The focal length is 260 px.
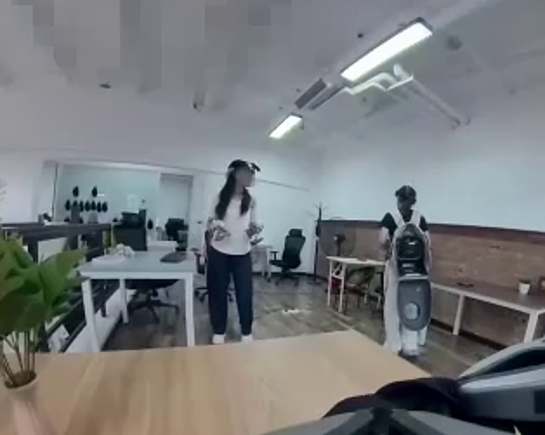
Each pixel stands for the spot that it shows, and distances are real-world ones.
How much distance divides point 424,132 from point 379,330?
2854mm

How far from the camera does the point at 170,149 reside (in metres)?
5.75

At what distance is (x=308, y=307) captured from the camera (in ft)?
11.25

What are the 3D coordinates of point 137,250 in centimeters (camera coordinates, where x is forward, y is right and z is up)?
(310.7, -155.3, -31.4)

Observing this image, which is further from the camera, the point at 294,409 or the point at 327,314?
the point at 327,314

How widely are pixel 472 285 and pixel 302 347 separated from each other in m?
2.39

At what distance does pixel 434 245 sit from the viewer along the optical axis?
9.741 feet

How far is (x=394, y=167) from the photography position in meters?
3.84

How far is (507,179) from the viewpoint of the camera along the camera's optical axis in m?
2.13

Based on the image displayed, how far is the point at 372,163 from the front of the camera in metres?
4.38

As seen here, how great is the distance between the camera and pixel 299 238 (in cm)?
521.2

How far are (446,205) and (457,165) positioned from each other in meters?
0.54

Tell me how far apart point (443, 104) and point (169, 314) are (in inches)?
153.95

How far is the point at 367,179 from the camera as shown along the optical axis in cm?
445.7

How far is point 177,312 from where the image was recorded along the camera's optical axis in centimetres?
307.9

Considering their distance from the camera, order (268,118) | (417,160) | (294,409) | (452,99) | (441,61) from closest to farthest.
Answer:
(294,409), (441,61), (452,99), (417,160), (268,118)

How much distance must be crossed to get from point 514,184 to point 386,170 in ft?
6.97

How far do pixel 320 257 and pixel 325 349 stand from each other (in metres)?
4.82

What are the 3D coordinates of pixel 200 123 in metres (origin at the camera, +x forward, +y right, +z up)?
(5.803, -1.527, 1.937)

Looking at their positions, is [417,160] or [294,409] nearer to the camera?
[294,409]

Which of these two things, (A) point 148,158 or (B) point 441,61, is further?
(A) point 148,158

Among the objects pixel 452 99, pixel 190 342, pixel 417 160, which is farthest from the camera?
pixel 417 160

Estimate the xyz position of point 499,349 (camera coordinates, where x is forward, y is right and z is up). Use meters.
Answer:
(1.820, 2.354, -1.343)
